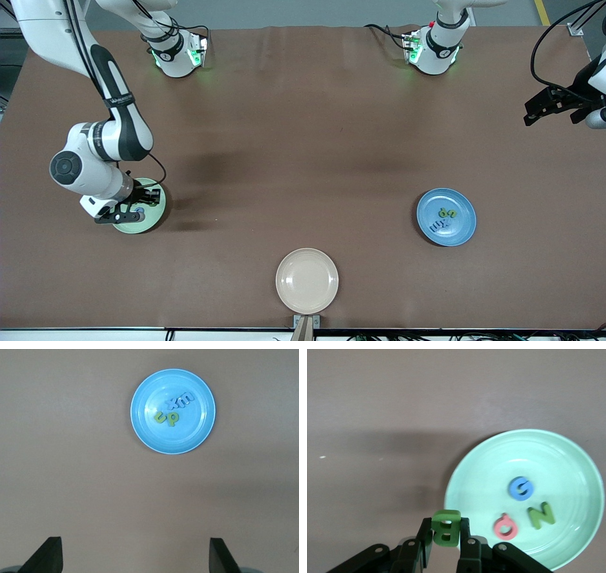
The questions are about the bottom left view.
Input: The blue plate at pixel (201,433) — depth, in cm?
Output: The blue plate at pixel (201,433) appears at a camera distance of 60.0cm.
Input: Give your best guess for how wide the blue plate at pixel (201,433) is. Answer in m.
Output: Side to side, the width of the blue plate at pixel (201,433) is about 0.201m.
